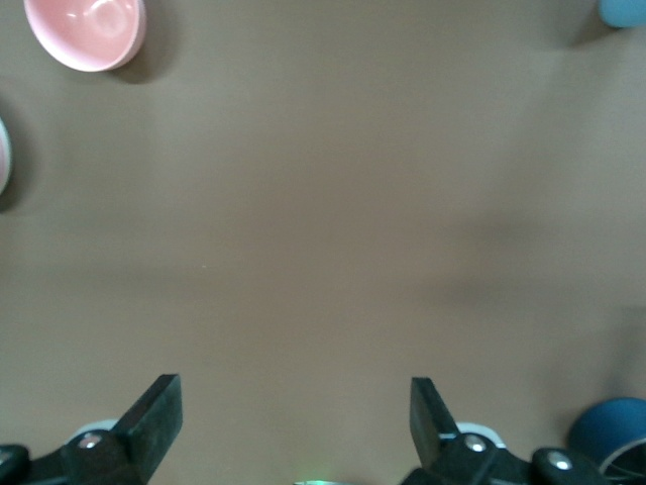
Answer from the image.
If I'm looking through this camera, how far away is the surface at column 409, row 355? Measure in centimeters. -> 58.7
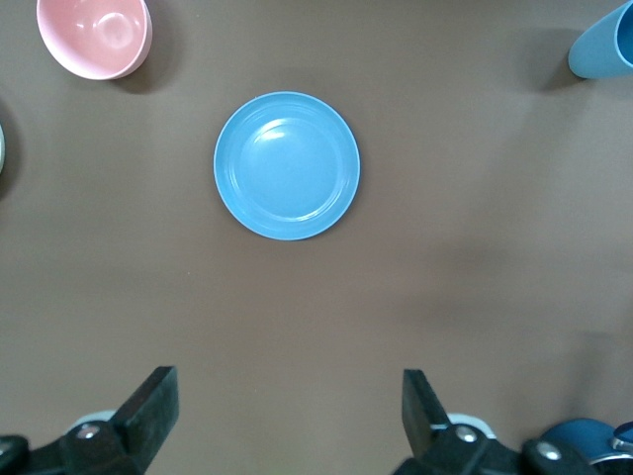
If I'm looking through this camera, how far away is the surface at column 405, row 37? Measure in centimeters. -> 49.9
